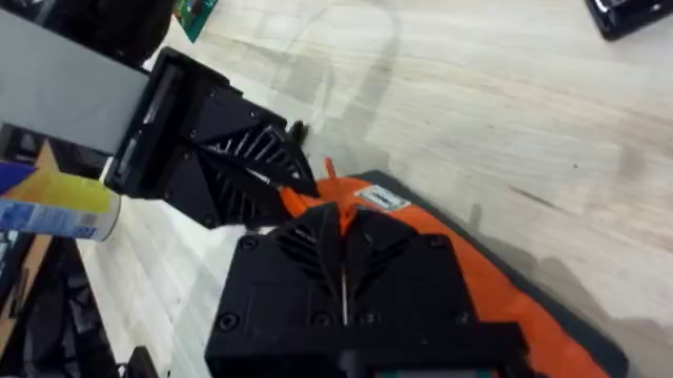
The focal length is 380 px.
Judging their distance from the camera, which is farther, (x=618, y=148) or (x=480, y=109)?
(x=480, y=109)

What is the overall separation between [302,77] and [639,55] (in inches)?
11.94

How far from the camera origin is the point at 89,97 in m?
0.230

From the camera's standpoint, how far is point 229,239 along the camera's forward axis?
1.469 feet

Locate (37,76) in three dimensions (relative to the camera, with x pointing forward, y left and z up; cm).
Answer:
(21.1, 16.7, 5.9)

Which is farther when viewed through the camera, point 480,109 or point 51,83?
point 480,109

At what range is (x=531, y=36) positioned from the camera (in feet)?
0.877

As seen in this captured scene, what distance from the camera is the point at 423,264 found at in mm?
135

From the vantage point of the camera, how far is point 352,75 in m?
0.377

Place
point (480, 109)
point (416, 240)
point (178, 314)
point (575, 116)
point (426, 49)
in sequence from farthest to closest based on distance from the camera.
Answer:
point (178, 314)
point (426, 49)
point (480, 109)
point (575, 116)
point (416, 240)

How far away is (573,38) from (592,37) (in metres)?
0.011

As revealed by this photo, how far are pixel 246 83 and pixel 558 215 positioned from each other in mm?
407

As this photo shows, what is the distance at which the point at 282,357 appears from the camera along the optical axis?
0.099 metres

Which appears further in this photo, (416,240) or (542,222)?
(542,222)

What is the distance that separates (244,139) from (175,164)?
0.050 m

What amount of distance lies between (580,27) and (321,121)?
230 millimetres

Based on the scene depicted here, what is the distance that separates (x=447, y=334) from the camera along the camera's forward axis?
102mm

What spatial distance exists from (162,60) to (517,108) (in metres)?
0.238

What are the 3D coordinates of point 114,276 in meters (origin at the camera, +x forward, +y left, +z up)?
(0.643, 0.380, -0.157)

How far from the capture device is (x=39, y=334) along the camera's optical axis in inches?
99.68

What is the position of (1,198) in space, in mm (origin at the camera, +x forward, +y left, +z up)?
(567, 502, -23)

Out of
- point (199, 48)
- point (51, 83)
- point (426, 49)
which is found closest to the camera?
point (51, 83)

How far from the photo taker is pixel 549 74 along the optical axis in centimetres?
25.3
